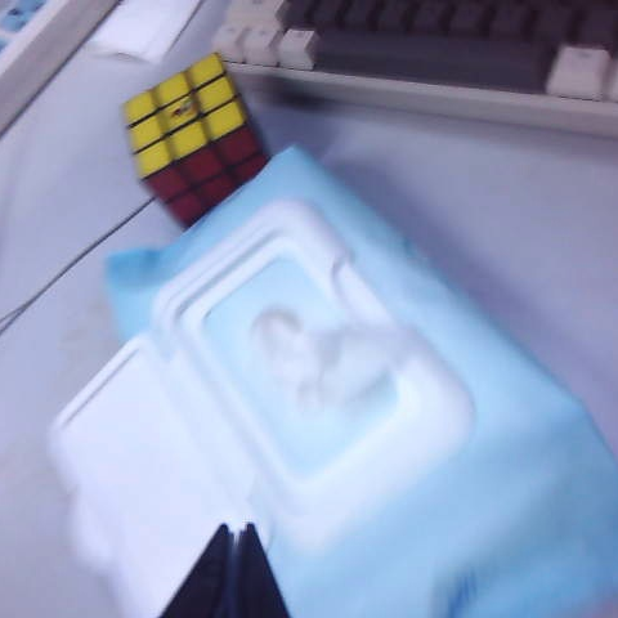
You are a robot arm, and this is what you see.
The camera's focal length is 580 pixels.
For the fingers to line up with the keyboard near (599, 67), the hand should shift 13.0 centimetres to the right.
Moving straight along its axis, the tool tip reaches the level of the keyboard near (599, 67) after 19.4 centimetres.
